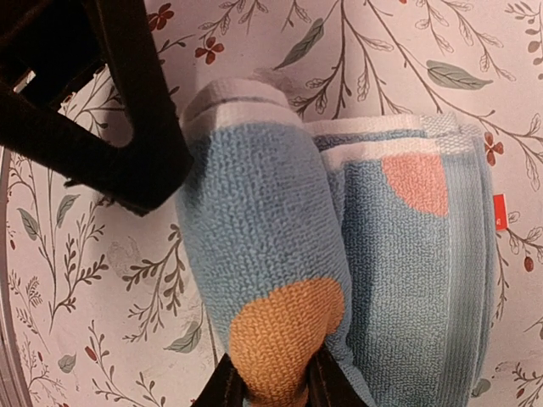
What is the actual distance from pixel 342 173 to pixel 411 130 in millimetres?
35

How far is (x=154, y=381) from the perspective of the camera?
0.128m

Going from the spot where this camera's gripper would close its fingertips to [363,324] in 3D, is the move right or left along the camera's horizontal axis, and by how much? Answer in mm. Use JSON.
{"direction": "right", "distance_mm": 33}

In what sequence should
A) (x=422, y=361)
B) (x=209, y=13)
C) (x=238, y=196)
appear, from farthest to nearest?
(x=209, y=13)
(x=422, y=361)
(x=238, y=196)

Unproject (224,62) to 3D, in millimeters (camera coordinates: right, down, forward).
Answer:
(-23, -66, 126)

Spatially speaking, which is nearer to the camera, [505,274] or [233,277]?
[233,277]

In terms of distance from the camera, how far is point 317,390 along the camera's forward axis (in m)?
0.063

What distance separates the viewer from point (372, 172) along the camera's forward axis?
0.104 metres

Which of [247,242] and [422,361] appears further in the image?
[422,361]

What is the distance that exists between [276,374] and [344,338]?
0.036 metres

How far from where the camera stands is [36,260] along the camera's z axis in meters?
0.148

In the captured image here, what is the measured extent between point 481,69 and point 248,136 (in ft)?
0.392

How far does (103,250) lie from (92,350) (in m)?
0.068

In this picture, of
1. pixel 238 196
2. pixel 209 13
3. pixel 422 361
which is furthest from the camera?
pixel 209 13

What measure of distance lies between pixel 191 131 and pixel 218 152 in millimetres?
14

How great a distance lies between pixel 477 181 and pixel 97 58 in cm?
16.3

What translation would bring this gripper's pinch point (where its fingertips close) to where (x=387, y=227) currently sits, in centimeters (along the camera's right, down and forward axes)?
(4.1, -4.3, 0.9)

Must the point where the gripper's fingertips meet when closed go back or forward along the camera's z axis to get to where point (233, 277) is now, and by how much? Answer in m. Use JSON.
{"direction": "back", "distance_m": 0.022}

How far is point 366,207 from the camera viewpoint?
0.339 feet

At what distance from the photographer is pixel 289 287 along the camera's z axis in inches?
2.78

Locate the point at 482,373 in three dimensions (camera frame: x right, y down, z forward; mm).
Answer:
(102, 84, 98)

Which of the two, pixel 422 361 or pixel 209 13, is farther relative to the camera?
pixel 209 13

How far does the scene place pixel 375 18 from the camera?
11.3 cm

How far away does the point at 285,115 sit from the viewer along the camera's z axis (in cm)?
7.9

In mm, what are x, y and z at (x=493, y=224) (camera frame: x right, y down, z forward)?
(95, 10, 100)

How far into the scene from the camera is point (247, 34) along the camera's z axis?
124mm

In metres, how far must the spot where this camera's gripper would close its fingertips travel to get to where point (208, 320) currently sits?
0.043
